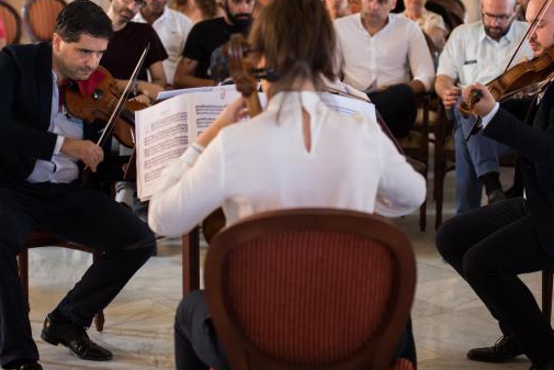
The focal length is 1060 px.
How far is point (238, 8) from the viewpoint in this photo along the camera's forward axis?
16.1 feet

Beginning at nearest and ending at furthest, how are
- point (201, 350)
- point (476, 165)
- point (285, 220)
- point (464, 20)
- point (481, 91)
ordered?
1. point (285, 220)
2. point (201, 350)
3. point (481, 91)
4. point (476, 165)
5. point (464, 20)

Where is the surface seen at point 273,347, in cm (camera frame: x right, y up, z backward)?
(-1, -29, -190)

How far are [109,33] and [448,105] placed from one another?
4.00 feet

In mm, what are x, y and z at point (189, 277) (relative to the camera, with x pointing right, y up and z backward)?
(-252, -265, -3050)

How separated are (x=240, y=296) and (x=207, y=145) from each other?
13.6 inches

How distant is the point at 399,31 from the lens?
4.98 meters

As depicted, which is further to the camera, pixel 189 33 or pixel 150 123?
pixel 189 33

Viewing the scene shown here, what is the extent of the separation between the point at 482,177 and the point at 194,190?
8.99 feet

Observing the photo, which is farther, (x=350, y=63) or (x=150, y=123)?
(x=350, y=63)

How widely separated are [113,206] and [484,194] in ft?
9.48

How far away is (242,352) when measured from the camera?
1.90 meters

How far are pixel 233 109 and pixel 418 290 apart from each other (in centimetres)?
208

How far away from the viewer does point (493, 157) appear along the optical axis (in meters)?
4.46

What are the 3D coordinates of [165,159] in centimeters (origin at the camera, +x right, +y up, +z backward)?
(-28, 6, -270)

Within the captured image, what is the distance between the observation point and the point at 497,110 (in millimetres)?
2758

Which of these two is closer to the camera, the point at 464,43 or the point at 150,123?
the point at 150,123

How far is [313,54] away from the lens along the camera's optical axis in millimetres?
1990

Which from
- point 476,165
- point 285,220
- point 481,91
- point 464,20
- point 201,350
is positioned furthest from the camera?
point 464,20

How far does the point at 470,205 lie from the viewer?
4.59 meters

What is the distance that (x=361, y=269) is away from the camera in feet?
6.02

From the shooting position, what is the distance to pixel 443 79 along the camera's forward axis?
4.74 m

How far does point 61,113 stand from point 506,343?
153 centimetres
